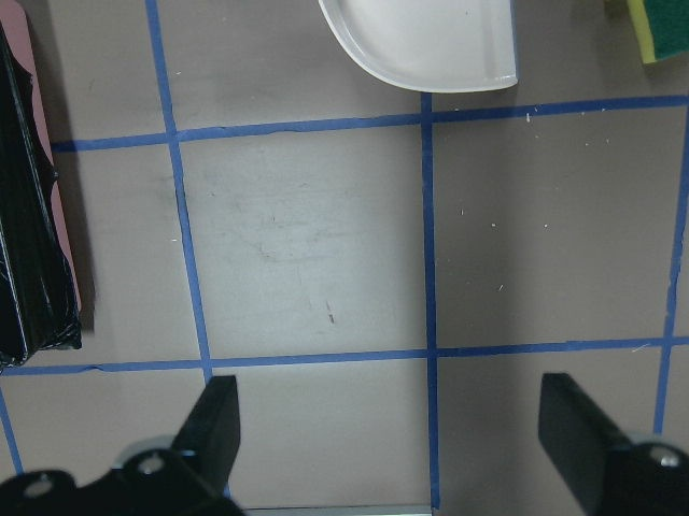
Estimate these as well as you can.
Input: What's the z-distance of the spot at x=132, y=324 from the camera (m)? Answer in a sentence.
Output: The spot at x=132, y=324 sits about 0.526 meters away.
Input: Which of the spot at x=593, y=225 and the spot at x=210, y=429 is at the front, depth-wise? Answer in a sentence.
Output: The spot at x=210, y=429 is the nearer one.
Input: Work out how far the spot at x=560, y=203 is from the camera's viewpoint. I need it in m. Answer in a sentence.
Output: The depth is 0.479 meters.
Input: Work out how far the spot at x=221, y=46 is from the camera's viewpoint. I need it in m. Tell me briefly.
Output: Somewhere near 0.452 meters.
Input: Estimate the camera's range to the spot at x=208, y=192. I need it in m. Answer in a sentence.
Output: The camera is 0.487 meters from the spot at x=208, y=192.
